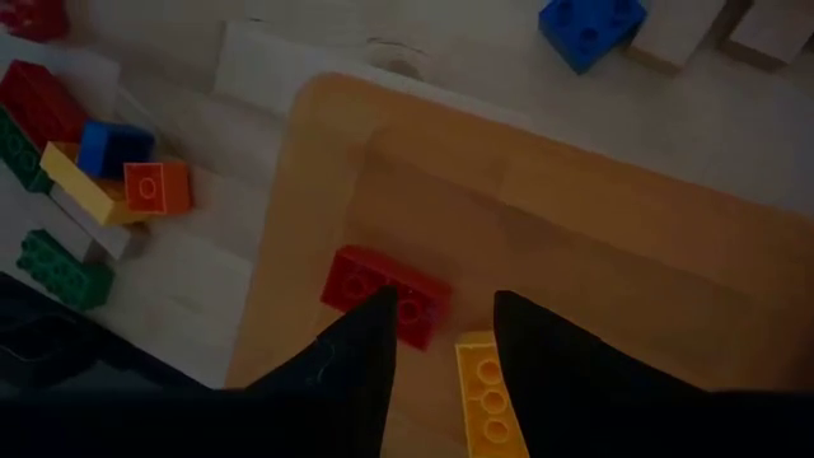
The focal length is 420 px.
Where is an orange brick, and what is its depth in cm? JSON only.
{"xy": [157, 180], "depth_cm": 25.5}
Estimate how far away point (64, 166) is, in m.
0.264
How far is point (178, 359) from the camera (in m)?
0.300
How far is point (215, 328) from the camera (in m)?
0.287
